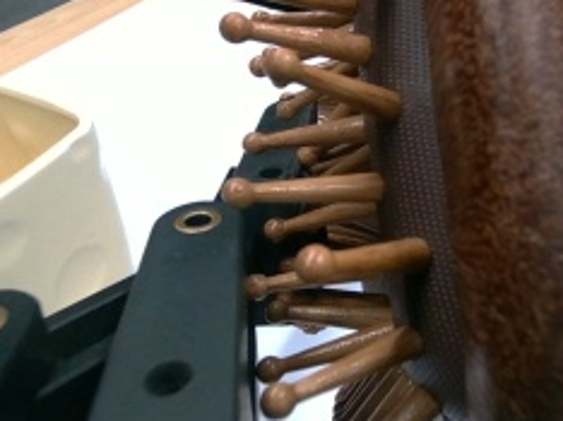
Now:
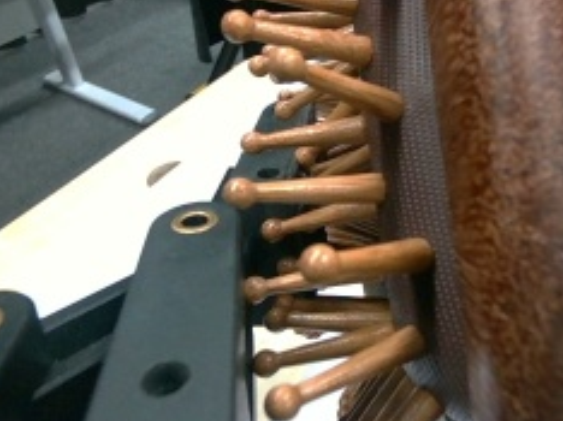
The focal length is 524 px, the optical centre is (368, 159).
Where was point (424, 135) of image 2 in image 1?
moved
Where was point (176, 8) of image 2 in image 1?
out of view
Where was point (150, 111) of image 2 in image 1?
hidden
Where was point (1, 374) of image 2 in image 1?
on the gripper
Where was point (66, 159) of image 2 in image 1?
out of view
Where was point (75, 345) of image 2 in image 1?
on the gripper
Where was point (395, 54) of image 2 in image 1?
moved
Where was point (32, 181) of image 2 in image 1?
out of view
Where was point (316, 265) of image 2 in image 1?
moved
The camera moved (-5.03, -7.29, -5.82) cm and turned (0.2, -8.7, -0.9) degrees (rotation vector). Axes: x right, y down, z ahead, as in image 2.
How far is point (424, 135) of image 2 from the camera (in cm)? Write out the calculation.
Match in image 1: it moved, so can't triangulate
Estimated depth ≈ 7.5 cm
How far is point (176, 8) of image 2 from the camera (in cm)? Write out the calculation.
Match in image 1: out of view, so can't triangulate
Estimated depth ≈ 233.2 cm
